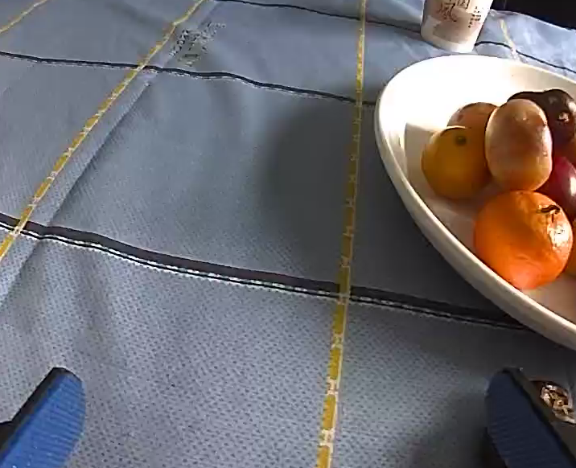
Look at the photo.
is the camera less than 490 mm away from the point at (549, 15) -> No
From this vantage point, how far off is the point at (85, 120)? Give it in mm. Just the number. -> 278
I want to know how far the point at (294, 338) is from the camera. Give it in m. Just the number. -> 0.192
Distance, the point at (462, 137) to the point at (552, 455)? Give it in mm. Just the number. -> 177
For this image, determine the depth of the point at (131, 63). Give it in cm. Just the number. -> 33.3
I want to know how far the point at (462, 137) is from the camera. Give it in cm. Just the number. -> 22.8
